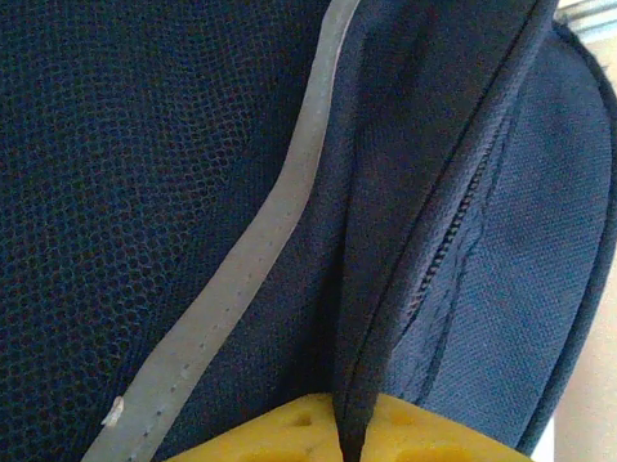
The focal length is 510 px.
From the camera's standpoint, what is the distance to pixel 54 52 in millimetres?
120

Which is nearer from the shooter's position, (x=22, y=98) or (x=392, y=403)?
(x=392, y=403)

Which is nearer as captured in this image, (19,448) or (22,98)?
(19,448)

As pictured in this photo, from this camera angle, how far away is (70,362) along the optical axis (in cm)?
10.1

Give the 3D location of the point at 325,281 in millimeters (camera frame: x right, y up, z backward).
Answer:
(3, -10, -103)

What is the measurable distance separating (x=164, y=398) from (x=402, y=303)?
0.167ft

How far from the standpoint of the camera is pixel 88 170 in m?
0.113

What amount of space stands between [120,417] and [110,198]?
0.151 feet

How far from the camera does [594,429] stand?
596 millimetres

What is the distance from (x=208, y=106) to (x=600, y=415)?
652mm

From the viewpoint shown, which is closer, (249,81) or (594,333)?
(249,81)

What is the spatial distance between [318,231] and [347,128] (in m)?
0.023

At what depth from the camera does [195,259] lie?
0.112 meters

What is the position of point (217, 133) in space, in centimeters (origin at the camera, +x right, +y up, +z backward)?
(-2.2, 2.3, -12.2)

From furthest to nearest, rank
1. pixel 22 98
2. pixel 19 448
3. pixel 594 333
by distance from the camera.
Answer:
pixel 594 333
pixel 22 98
pixel 19 448

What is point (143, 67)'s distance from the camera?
12.4 cm

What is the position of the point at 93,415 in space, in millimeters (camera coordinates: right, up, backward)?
(-41, -35, -99)

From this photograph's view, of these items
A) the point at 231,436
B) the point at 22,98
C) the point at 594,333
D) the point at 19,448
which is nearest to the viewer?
the point at 231,436

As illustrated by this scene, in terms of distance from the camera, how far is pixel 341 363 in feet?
0.267

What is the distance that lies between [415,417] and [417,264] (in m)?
0.024

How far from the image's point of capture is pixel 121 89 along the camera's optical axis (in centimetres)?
12.0

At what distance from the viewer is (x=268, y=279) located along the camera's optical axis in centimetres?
10.5

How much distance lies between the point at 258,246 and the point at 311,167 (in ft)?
0.065
